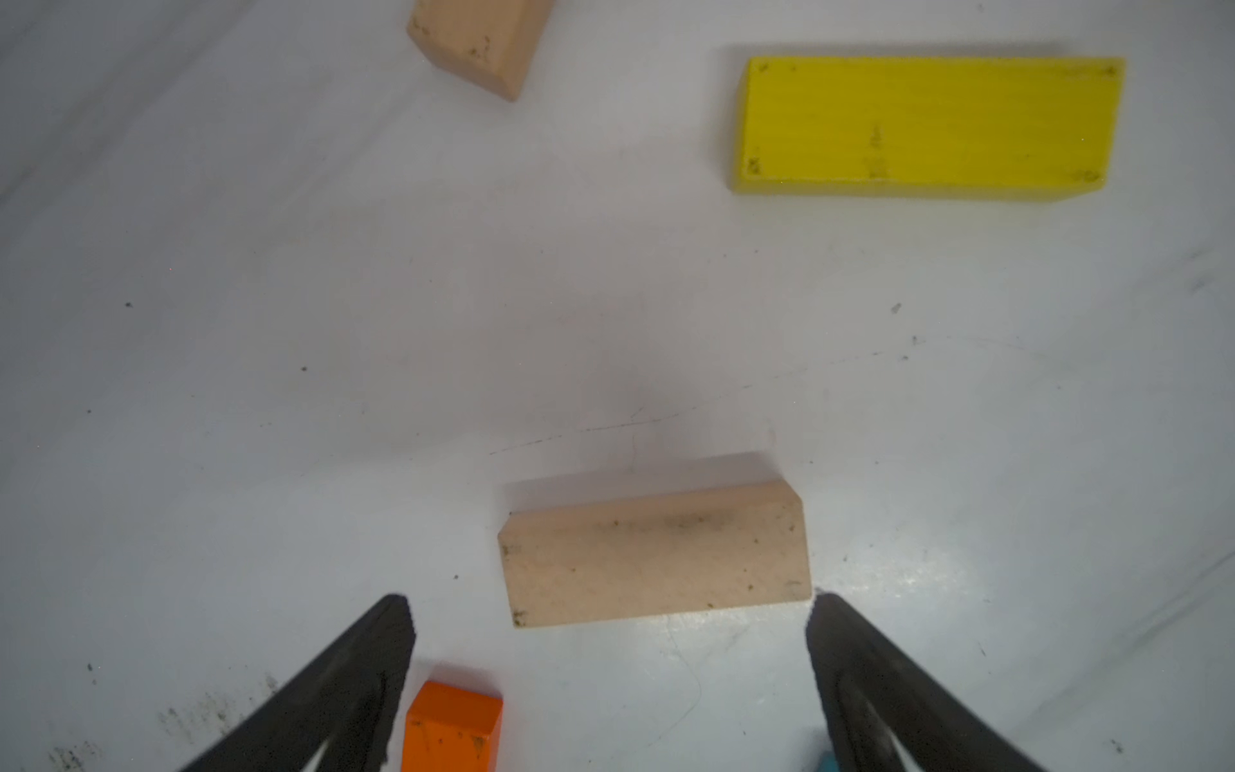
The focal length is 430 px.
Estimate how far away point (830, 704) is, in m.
0.088
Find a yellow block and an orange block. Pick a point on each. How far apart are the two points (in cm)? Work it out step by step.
Yellow block: at (851, 127), depth ≈ 10.8 cm
Orange block: at (452, 733), depth ≈ 13.7 cm
Offset in the image plane ≈ 19.8 cm
Depth offset = 13.7 − 10.8 = 2.9 cm
Straight-line distance = √(offset in the image plane² + depth offset²) = √(19.8² + 2.9²) = 20.0 cm
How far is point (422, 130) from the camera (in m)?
0.130
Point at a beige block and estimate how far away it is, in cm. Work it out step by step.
Position in the image: (701, 551)
Edge pixels: (504, 575), (805, 538)
Size in pixels = √((805 − 504)² + (575 − 538)²) = 303 px
True size ≈ 8.7 cm
Depth = focal length × true size ÷ size in pixels = 430 × 8.7 ÷ 303 = 12.3 cm
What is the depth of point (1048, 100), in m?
0.105
